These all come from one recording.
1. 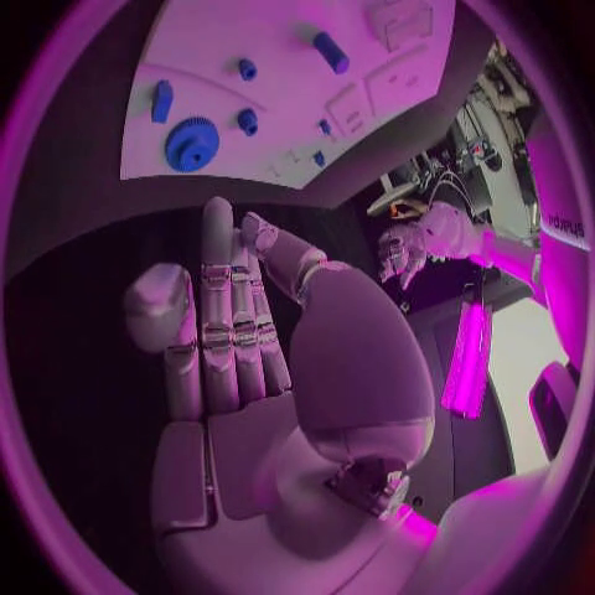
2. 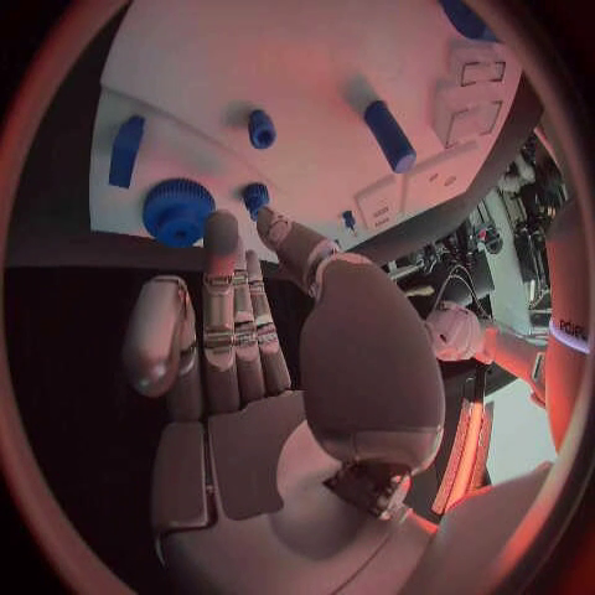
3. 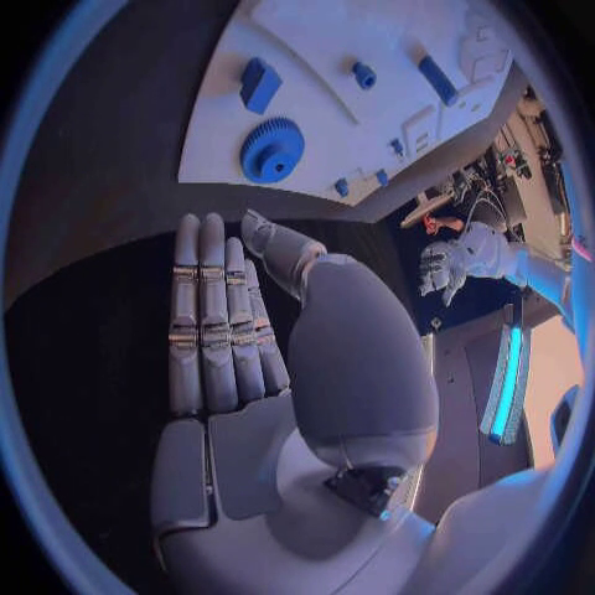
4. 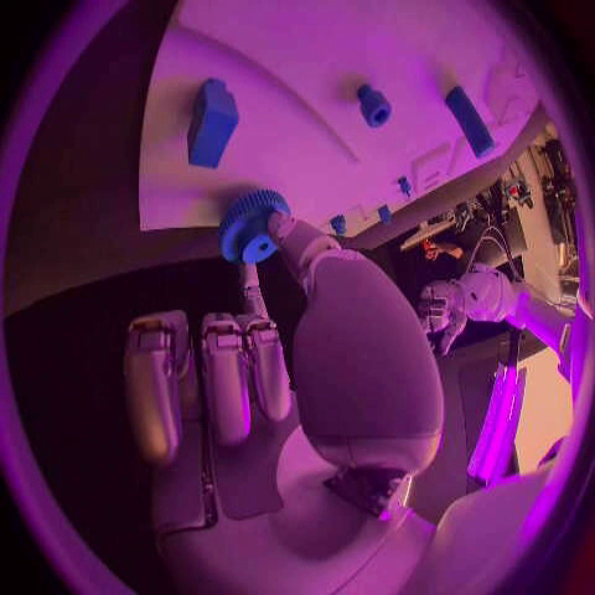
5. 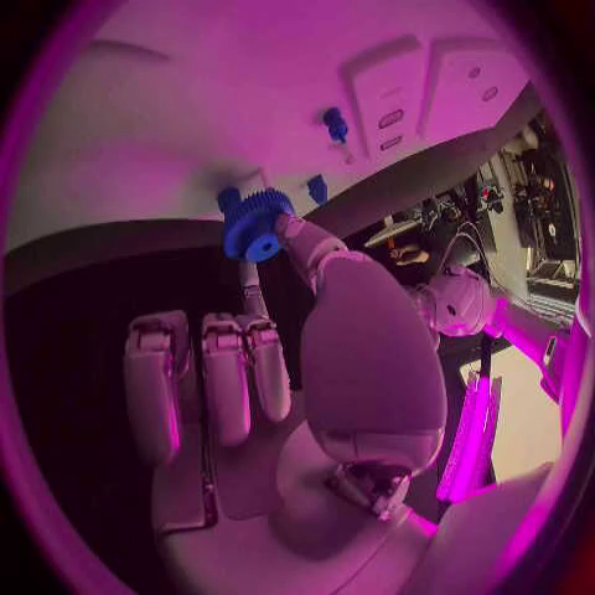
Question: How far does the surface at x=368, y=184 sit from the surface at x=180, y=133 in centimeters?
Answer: 26.2 cm

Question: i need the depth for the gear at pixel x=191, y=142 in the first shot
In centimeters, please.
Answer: 12.4 cm

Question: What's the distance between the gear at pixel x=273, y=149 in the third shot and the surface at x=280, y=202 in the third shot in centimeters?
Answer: 12.5 cm

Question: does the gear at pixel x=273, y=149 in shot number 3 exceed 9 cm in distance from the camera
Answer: Yes

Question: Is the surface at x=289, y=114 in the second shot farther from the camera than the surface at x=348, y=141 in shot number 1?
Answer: No

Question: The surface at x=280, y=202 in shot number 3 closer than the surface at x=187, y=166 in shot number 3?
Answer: No

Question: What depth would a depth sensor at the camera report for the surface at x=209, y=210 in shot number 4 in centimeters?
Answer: 12.1 cm

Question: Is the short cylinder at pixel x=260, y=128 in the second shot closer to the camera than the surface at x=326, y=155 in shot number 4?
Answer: Yes

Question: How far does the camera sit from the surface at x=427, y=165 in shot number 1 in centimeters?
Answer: 90.6 cm

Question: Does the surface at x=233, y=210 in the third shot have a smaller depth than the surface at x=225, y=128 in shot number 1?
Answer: No

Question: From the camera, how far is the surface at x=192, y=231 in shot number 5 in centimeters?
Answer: 16.9 cm

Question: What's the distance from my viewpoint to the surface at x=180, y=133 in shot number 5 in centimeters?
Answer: 6.4 cm

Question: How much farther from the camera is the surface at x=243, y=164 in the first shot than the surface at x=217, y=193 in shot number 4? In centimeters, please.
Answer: 11.7 cm

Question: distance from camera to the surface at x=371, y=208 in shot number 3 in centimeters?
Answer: 47.6 cm

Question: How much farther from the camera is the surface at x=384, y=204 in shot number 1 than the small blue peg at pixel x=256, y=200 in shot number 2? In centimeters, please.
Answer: 130.7 cm

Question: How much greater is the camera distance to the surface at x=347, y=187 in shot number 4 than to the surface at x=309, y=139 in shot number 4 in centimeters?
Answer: 7.4 cm

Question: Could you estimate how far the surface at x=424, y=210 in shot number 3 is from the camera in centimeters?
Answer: 123.6 cm

